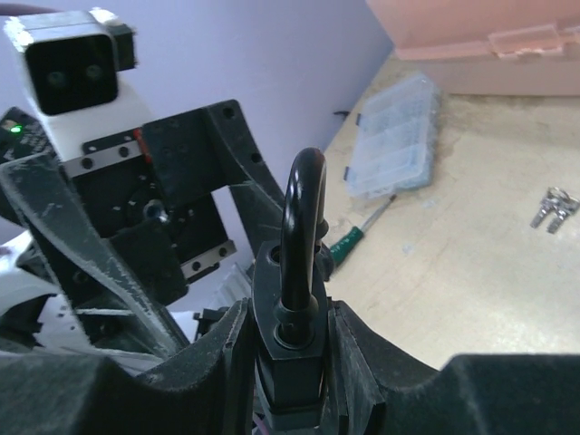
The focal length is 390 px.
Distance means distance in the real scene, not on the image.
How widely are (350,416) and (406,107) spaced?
60.5 cm

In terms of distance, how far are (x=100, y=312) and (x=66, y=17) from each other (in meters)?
0.14

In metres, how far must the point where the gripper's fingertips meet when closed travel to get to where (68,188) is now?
0.12

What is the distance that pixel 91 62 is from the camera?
0.20 metres

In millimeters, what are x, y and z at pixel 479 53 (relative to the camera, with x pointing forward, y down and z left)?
(437, -185, -214)

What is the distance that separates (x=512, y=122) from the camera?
496 mm

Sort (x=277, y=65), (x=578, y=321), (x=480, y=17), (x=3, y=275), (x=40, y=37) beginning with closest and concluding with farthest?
(x=40, y=37) → (x=578, y=321) → (x=3, y=275) → (x=480, y=17) → (x=277, y=65)

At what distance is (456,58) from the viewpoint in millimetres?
474

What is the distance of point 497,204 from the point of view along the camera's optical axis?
45.7 centimetres

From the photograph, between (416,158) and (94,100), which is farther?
(416,158)

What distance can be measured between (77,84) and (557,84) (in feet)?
1.56

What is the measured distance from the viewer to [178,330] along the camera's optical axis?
158 millimetres

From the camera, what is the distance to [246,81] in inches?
29.34

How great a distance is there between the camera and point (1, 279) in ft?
1.25

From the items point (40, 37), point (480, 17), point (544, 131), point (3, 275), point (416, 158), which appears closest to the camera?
point (40, 37)

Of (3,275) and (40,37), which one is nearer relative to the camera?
(40,37)

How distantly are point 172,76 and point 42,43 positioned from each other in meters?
0.55

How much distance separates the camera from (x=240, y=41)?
2.360ft

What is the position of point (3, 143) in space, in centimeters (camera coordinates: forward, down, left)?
(24.0, -4.5, 17.4)

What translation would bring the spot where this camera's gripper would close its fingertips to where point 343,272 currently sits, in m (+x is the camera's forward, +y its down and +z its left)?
(0.455, 0.056, -0.080)

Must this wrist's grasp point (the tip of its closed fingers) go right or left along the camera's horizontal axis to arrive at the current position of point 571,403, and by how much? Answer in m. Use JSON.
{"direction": "right", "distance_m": 0.021}

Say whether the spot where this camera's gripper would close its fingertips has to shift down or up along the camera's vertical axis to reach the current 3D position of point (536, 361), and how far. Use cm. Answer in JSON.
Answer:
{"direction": "up", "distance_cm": 1.6}

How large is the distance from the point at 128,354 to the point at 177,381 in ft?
0.57

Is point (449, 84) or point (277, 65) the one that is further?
point (277, 65)

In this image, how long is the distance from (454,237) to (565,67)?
213 mm

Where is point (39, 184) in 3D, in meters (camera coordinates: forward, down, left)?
(0.178, -0.015, 0.113)

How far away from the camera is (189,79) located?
70.5 centimetres
